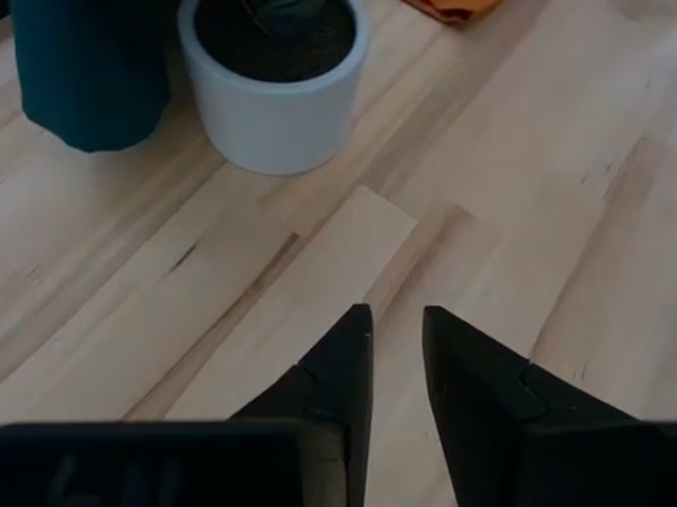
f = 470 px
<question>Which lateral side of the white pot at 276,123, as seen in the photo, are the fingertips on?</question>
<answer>right</answer>
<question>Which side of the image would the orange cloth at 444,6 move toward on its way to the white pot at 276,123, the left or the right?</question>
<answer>left</answer>
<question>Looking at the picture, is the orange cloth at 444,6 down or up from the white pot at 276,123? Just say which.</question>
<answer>up</answer>
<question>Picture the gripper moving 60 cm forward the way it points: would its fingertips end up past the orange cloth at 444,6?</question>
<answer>Yes</answer>
